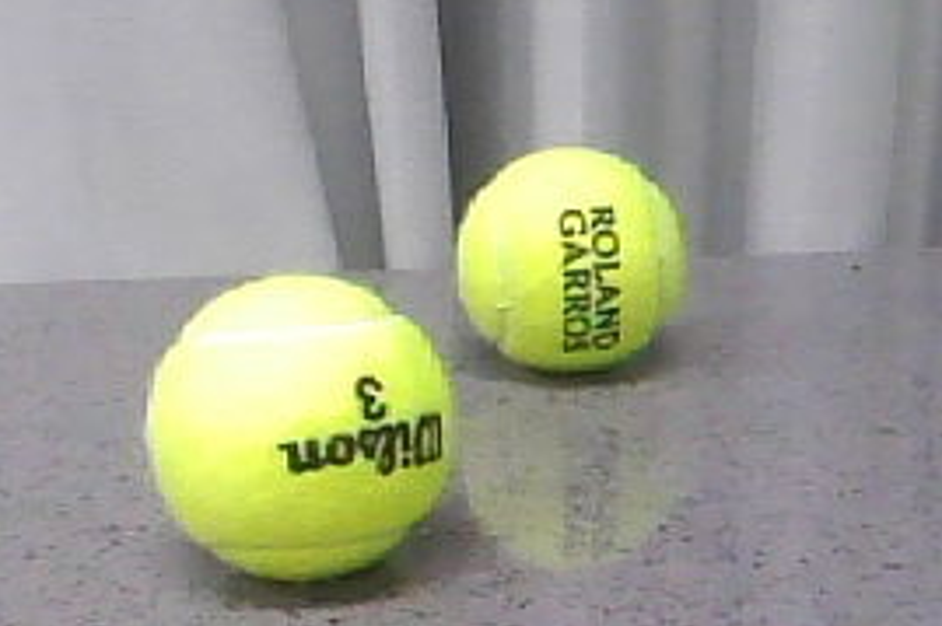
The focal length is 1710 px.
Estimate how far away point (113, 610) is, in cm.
38.6
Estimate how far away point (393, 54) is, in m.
0.625
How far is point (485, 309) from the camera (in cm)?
51.9
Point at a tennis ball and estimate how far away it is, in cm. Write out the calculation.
Position in the image: (295, 407)
Edge pixels: (145, 426), (449, 426)
Apparent span = 449 - 145 = 304 px
Actual span: about 6.6 cm
Distance = focal length * actual span / apparent span = 1710 * 6.6 / 304 = 37.1 cm
